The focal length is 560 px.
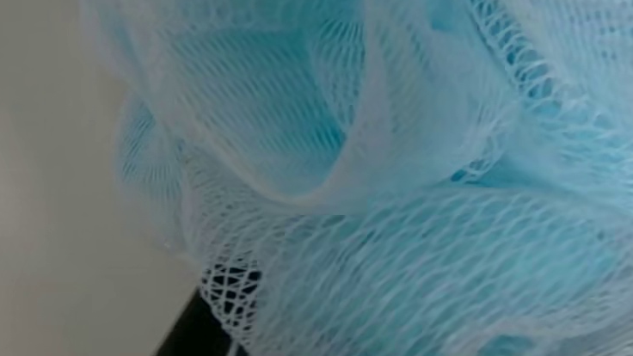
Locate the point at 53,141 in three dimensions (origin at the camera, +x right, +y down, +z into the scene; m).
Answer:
(-0.070, -0.009, 0.159)

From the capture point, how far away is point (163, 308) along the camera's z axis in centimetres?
16.0

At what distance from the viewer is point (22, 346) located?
0.161m

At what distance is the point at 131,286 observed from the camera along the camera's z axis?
0.523 ft

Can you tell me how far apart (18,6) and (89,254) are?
0.068 meters

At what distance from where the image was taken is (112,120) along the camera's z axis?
0.521 ft

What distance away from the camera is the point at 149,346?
160 millimetres

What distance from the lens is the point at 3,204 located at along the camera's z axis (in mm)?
160

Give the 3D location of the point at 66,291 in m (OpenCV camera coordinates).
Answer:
(-0.069, 0.032, 0.160)

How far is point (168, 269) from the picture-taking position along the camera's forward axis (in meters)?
0.160

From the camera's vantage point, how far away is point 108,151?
15.9 centimetres

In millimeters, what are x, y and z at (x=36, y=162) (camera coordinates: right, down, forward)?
(-75, -4, 160)

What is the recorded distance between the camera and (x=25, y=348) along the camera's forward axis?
0.161m
